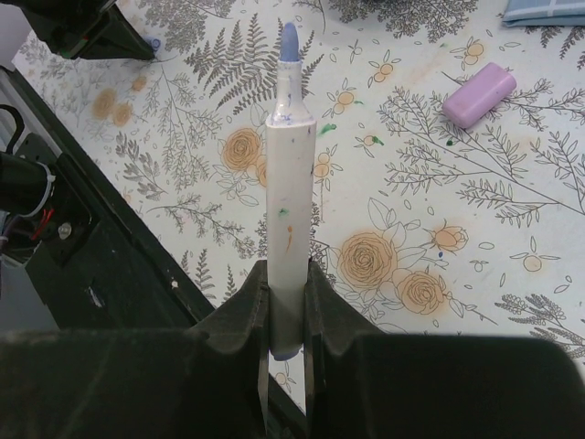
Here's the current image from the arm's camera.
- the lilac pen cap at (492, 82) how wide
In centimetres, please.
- The lilac pen cap at (492, 82): about 2 centimetres.
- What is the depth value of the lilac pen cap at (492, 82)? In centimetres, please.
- I'd estimate 22 centimetres.
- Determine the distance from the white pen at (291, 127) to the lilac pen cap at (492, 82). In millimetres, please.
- About 189 millimetres, straight-line.
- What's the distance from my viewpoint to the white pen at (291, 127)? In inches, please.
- Maybe 4 inches.
